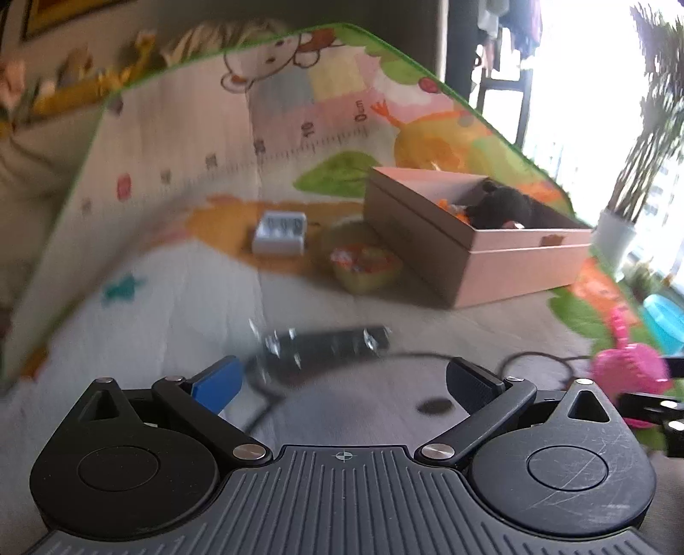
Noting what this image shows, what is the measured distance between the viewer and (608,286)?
304 mm

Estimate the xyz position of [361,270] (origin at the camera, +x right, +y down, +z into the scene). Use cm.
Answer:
(1.4, -0.9, 25.0)

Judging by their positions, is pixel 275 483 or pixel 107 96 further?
pixel 107 96

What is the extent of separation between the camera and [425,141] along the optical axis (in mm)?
527

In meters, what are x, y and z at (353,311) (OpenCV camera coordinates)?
(0.008, 0.022, 0.233)

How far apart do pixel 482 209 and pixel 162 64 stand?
3.768ft

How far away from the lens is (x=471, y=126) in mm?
523

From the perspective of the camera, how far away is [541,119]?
7.121ft

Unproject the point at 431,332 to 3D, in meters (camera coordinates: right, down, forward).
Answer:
(0.063, 0.036, 0.218)

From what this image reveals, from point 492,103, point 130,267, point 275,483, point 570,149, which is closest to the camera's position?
point 275,483

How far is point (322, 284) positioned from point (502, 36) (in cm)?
267.5

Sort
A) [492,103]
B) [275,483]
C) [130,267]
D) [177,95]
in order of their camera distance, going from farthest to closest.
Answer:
[492,103] → [177,95] → [130,267] → [275,483]

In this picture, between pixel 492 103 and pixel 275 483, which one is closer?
pixel 275 483

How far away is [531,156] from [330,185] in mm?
2748

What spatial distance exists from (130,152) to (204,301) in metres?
0.55

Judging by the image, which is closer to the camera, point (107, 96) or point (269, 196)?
point (269, 196)

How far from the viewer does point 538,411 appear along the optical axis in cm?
7.8

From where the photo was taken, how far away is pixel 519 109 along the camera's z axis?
7.556 feet

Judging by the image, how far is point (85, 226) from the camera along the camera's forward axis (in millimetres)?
484

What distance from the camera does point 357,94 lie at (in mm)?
526

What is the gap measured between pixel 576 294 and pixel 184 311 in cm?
37.4

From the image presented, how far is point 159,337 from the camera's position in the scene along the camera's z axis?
17.9 centimetres
